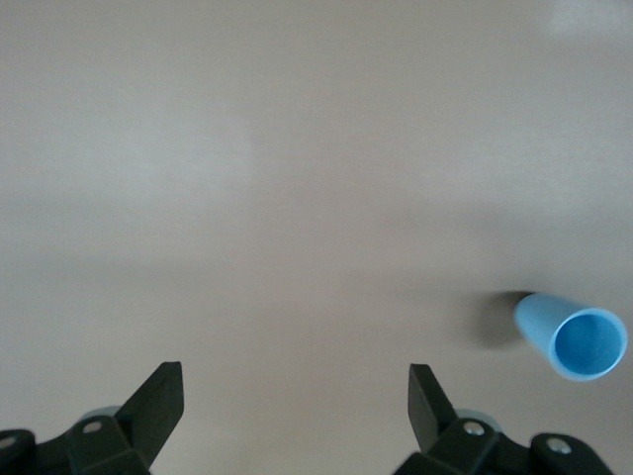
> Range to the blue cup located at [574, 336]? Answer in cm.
46.3 centimetres, roughly.
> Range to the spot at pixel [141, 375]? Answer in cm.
52.2 centimetres, roughly.
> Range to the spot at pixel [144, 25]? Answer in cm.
46.2 centimetres, roughly.
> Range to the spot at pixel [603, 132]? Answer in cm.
46.8 centimetres, roughly.
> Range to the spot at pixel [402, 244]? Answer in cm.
49.1 centimetres, roughly.
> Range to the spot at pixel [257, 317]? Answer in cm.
50.8 centimetres, roughly.
